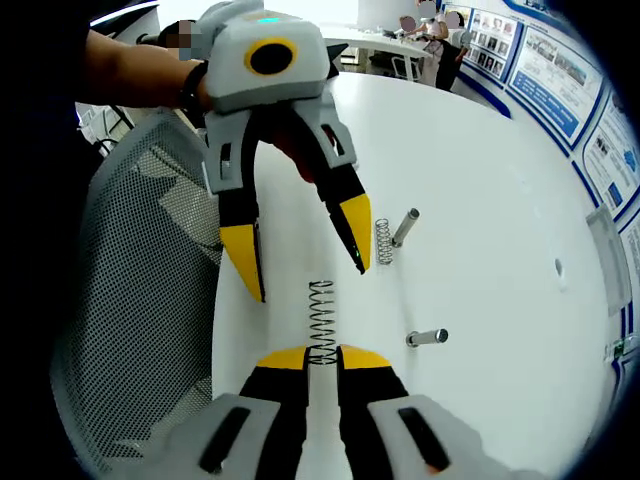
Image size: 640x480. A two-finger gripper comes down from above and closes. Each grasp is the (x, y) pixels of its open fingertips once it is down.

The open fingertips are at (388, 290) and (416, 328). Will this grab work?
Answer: No

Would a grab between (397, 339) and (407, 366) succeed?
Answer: No

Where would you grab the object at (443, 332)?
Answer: [[411, 320], [437, 355]]

